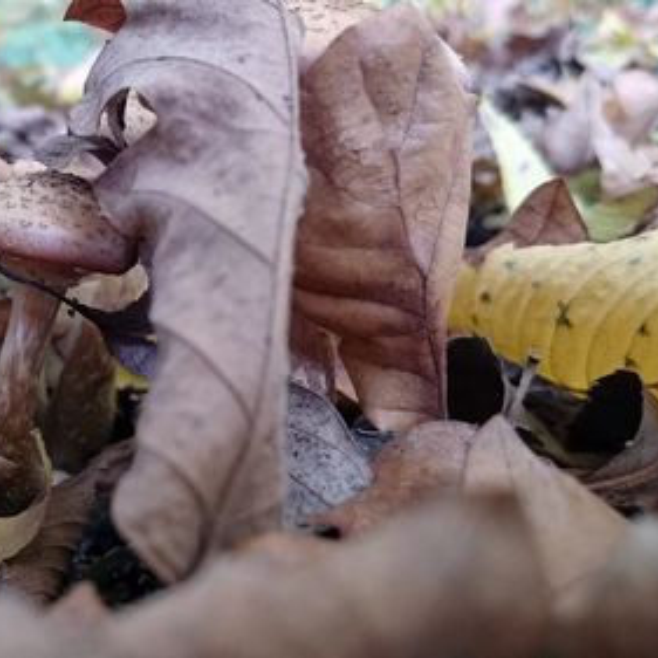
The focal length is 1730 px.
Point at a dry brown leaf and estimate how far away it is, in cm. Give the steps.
Pixel: (387, 209)
Edges: (387, 12), (392, 429)
Apparent size = √((392 − 387)² + (429 − 12)²) = 417 px
Actual size ≈ 8.7 cm
Distance from the camera = focal length × actual size / apparent size = 1730 × 8.7 / 417 = 36.1 cm
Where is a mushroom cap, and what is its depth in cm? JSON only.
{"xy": [43, 223], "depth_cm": 34.6}
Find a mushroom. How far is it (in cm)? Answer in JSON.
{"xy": [38, 263], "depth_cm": 36.3}
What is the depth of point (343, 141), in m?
0.358
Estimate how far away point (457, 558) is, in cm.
23.9
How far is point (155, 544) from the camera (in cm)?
28.2
